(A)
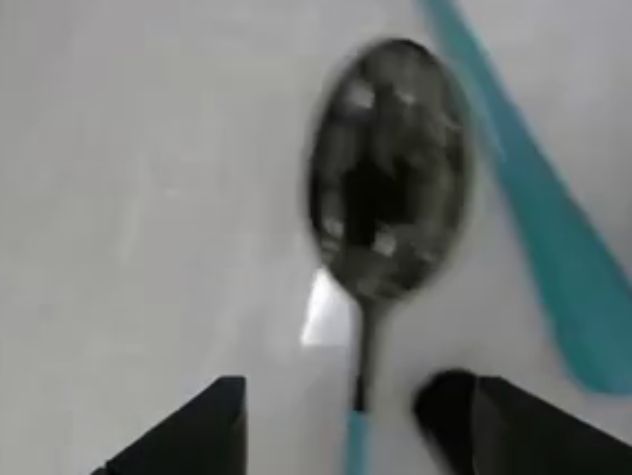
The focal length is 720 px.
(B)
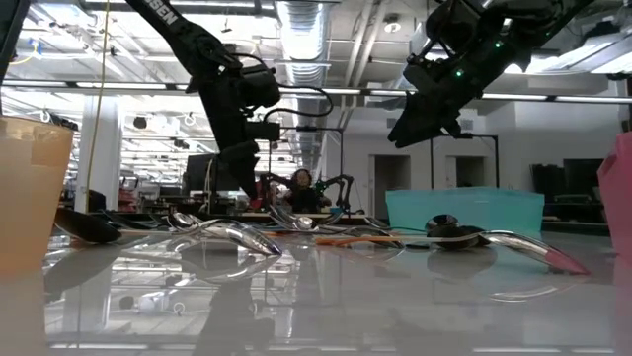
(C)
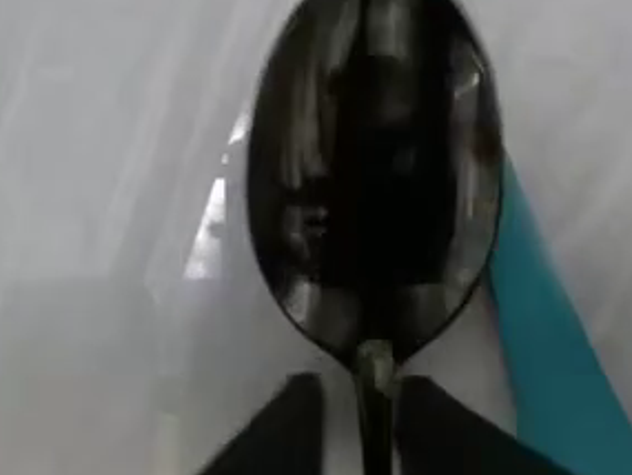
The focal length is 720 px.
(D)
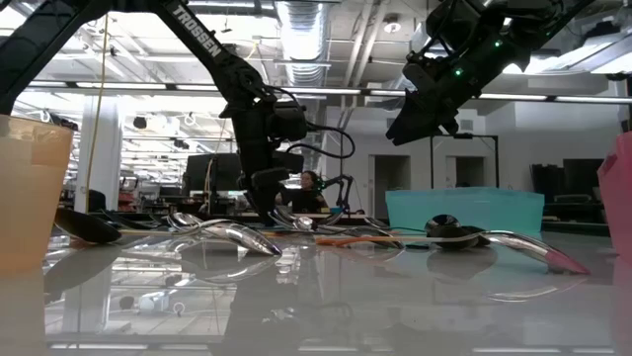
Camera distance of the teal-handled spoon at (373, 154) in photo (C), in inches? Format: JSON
{"answer_in": 3.3}
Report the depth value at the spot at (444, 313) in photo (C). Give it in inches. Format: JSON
{"answer_in": 3.4}
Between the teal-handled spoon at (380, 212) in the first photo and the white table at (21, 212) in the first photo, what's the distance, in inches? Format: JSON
{"answer_in": 3.4}
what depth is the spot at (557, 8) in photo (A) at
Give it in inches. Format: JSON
{"answer_in": 6.3}
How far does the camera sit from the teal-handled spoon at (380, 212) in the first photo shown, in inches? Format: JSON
{"answer_in": 6.1}
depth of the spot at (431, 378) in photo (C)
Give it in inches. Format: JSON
{"answer_in": 3.7}
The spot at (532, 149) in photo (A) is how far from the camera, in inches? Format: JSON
{"answer_in": 6.1}
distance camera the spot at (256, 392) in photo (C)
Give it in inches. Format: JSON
{"answer_in": 3.6}
